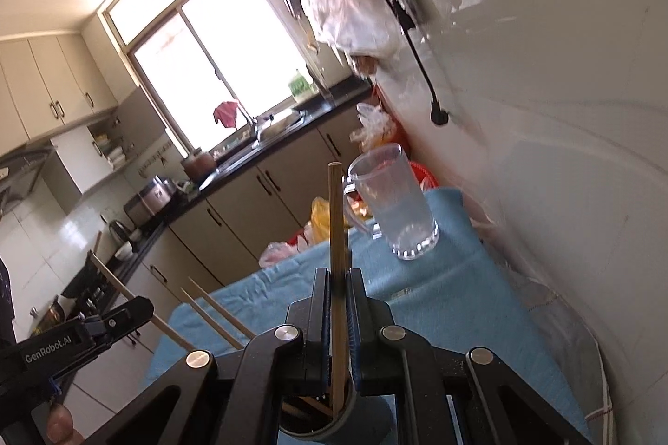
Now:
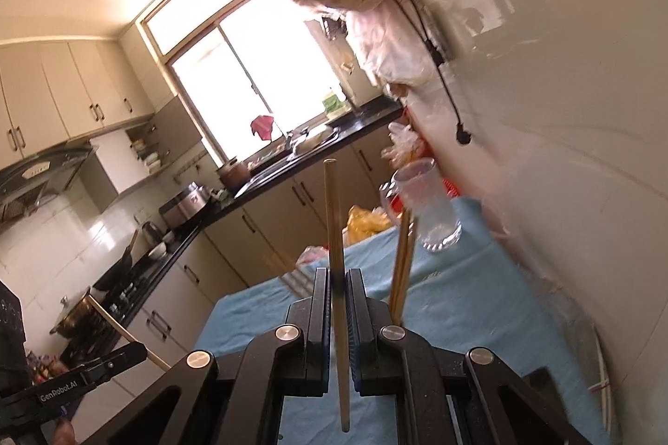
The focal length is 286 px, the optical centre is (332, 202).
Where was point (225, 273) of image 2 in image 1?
[194, 271]
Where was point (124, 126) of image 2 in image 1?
[85, 122]
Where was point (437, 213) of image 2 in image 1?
[407, 211]
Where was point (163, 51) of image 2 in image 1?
[125, 40]
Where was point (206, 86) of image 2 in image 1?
[168, 74]
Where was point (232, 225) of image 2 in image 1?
[197, 220]
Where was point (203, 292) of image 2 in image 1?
[172, 293]
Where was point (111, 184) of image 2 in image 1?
[74, 184]
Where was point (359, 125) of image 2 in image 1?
[327, 108]
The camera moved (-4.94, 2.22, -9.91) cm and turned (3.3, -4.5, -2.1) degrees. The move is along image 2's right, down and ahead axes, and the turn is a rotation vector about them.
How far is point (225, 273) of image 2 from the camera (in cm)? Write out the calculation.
In image 1: (194, 271)
Lens distortion: too large to triangulate
Depth by eye ≈ 174.3 cm
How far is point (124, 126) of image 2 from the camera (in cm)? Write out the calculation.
In image 1: (85, 122)
Lens distortion: too large to triangulate
Depth by eye ≈ 161.5 cm
